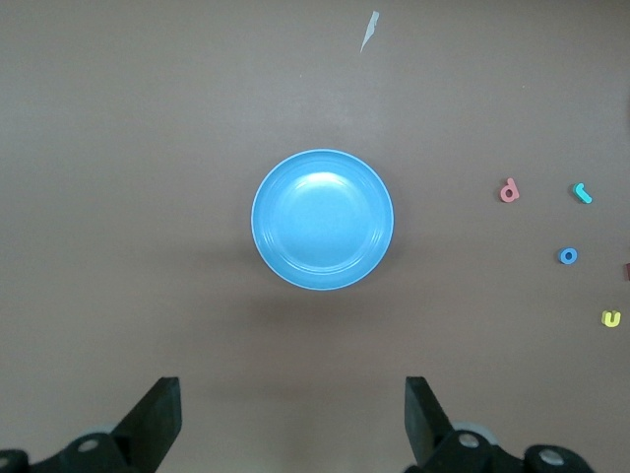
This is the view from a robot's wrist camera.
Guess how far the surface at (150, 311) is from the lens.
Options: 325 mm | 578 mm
578 mm
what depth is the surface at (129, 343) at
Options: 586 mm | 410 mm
586 mm
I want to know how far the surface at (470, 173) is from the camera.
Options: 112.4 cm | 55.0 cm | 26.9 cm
55.0 cm
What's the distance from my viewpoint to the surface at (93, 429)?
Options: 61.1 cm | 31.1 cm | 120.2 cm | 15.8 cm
61.1 cm
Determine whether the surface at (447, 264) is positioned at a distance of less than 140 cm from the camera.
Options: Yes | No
Yes
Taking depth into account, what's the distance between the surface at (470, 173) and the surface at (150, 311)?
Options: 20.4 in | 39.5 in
20.4 in
